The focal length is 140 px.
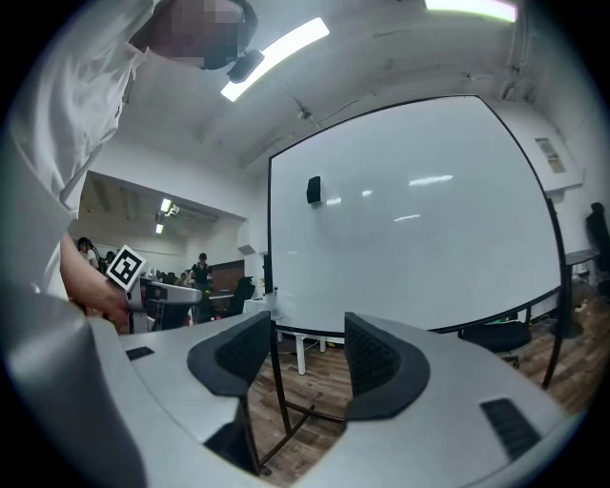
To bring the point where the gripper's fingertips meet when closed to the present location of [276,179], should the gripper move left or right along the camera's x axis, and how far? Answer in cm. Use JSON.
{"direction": "left", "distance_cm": 14.8}

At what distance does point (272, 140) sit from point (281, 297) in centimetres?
259.4

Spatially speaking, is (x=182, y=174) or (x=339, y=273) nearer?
(x=339, y=273)

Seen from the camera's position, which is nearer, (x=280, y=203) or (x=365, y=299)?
(x=365, y=299)

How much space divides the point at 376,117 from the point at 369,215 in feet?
1.60

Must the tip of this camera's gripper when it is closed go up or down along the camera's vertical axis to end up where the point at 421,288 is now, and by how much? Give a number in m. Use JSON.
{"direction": "down", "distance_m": 0.080}

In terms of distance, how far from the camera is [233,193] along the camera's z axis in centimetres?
243.8

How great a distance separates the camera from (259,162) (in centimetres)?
253.7

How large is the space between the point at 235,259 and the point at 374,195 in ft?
10.56

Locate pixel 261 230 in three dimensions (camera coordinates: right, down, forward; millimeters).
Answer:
(-839, -238, 2635)

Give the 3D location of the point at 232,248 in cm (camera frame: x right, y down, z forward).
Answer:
(-176.3, 12.9, 320.8)

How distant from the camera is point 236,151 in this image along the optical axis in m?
2.37

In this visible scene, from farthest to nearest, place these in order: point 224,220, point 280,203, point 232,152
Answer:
point 224,220 > point 232,152 > point 280,203

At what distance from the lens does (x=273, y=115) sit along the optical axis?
1775 mm

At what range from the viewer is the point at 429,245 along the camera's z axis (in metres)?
0.35

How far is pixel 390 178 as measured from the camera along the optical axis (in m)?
0.44

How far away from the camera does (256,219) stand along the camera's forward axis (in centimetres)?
273.7

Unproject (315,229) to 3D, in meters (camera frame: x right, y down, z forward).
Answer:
(0.033, -0.053, 0.555)

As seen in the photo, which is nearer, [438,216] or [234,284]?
[438,216]

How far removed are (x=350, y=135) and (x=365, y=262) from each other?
1.805ft

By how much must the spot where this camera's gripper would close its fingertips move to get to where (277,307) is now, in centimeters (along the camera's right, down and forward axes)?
(-11.3, 21.9, 46.7)

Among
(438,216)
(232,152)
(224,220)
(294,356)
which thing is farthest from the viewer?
(224,220)

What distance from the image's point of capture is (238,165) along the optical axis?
2568mm

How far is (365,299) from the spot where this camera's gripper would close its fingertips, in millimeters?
393

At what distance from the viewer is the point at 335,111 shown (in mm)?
1565

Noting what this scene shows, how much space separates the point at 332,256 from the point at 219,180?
2.62m

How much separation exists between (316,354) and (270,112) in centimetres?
350.3
